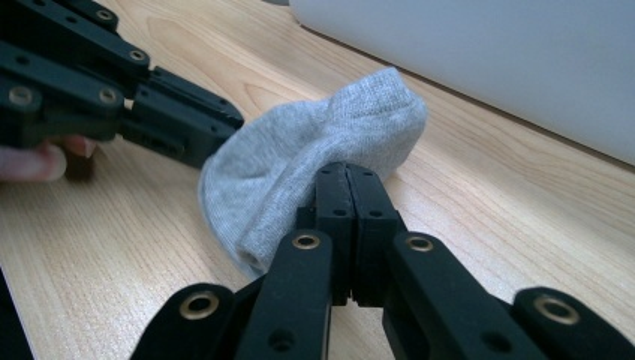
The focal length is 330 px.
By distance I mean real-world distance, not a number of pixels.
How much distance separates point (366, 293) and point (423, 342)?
17 millimetres

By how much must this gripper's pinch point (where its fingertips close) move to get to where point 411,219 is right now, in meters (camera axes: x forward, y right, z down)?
(0.021, 0.030, 0.010)

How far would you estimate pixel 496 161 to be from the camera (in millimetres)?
149

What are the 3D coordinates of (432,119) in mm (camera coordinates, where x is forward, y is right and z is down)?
(168, 59, -31)

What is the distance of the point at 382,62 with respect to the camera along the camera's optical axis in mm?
200

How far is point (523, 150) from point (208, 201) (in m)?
0.141

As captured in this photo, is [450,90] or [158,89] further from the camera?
[450,90]

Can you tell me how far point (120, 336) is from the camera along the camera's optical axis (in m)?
0.114

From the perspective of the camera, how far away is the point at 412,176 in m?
0.147

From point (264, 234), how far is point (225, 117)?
69 mm

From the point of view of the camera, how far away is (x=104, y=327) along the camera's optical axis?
0.116 meters

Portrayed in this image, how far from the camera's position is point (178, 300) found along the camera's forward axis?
56 mm

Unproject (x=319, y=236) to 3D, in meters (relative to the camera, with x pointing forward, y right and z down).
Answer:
(0.068, 0.001, 0.012)

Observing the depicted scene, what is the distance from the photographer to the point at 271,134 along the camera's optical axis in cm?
10.5

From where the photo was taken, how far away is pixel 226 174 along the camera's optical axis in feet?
0.351

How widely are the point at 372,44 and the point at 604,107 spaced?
0.381ft

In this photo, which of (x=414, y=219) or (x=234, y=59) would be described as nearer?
(x=414, y=219)

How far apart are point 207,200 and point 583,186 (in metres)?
0.153

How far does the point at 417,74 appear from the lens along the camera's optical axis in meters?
0.186

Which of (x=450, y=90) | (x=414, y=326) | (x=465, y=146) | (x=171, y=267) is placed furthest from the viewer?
(x=450, y=90)

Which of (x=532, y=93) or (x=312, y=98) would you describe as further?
(x=312, y=98)

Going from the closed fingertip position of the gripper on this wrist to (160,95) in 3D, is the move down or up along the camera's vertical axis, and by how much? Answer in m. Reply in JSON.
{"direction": "up", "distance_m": 0.040}

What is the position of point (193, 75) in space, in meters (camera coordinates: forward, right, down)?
(0.204, -0.077, -0.065)

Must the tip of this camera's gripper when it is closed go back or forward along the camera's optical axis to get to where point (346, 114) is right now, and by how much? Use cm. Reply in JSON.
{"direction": "back", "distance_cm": 1.8}

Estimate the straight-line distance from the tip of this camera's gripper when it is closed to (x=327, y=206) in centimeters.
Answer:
3.7

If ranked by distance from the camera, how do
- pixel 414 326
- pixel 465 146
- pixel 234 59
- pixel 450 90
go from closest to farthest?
pixel 414 326 → pixel 465 146 → pixel 450 90 → pixel 234 59
